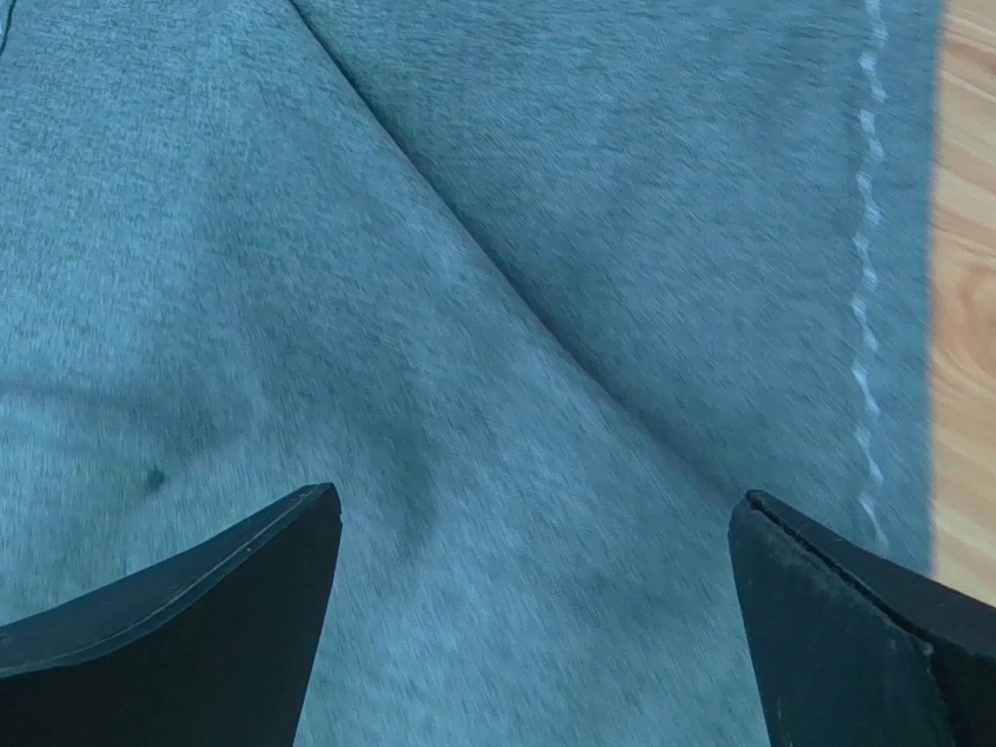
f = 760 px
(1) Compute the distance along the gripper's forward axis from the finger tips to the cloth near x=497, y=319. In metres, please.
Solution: 0.13
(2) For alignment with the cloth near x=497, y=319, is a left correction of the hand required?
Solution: Yes
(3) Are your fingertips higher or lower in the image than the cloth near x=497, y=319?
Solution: Lower
